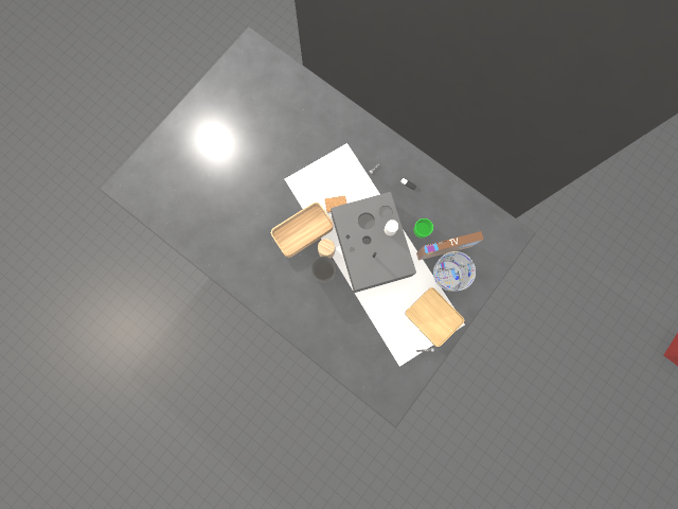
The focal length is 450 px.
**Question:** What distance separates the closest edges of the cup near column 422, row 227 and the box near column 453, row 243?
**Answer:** 3.3cm

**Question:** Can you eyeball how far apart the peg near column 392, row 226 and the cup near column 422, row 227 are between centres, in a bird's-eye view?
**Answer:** 9.5cm

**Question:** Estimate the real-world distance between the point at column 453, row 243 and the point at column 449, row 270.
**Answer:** 11.3cm

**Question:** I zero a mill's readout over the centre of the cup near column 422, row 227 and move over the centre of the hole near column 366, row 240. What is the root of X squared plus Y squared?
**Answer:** 15.9cm

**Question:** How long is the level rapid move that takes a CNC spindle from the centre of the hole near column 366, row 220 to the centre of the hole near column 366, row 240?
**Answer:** 4.9cm

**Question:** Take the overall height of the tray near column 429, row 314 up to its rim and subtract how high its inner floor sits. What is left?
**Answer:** 1.1cm

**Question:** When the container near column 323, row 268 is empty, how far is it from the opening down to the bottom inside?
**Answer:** 7.2cm

